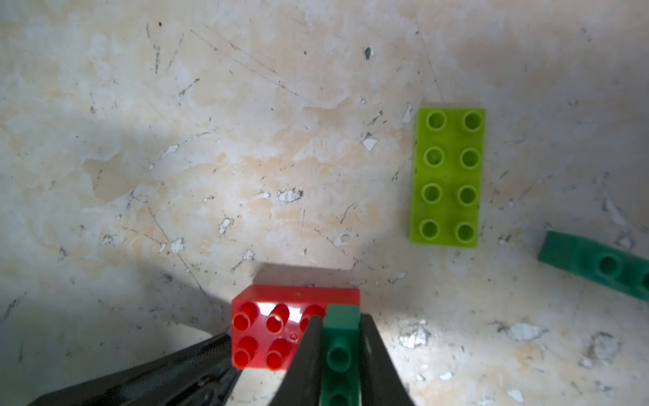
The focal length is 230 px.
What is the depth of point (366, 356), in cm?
7.3
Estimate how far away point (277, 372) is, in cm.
13.2
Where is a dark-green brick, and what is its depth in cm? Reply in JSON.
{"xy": [341, 352], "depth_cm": 8.0}
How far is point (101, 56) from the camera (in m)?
0.145
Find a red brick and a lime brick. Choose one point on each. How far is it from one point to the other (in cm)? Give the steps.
Red brick: pixel (267, 329), depth: about 10.6 cm
Lime brick: pixel (447, 175), depth: about 10.7 cm
Offset in the image plane: about 10.8 cm
Depth offset = 10.7 - 10.6 = 0.1 cm
Total distance = sqrt(offset in the image plane^2 + depth offset^2) = sqrt(10.8^2 + 0.1^2) = 10.8 cm
